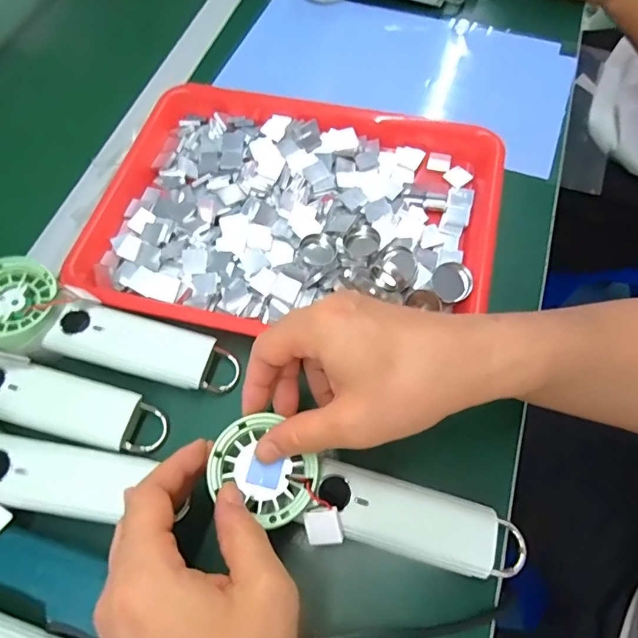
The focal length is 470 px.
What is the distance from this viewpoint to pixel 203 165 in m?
0.445

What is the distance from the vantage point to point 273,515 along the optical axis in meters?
0.264

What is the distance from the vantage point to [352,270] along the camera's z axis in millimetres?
369

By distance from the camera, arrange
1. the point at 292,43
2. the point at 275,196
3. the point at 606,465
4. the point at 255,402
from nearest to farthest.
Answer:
the point at 255,402 → the point at 275,196 → the point at 606,465 → the point at 292,43

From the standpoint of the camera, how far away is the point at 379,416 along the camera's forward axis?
0.231 meters

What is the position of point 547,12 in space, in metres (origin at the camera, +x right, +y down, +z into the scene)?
(0.266, -0.357, 0.545)

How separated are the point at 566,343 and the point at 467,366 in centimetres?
8.8

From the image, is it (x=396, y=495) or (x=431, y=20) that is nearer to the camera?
(x=396, y=495)

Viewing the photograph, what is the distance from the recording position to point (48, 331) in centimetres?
34.1

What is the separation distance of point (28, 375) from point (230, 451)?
6.42 inches

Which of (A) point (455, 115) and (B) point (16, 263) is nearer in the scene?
(B) point (16, 263)

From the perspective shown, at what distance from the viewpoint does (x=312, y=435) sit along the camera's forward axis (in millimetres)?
249

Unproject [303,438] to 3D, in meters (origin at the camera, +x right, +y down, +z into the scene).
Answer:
(-0.008, 0.065, 0.254)

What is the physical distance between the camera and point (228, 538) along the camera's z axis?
22.5cm

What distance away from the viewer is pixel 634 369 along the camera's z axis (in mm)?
284

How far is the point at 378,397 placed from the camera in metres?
0.228

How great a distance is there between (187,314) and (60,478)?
5.36 inches

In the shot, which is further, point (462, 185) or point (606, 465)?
point (606, 465)

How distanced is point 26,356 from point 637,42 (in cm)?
70.1

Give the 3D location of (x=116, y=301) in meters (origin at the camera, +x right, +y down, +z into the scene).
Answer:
(-0.156, -0.014, 0.360)

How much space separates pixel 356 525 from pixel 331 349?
115mm

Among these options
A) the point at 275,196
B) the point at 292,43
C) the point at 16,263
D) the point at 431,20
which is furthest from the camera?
the point at 292,43

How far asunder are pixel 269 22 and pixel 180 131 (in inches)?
10.02
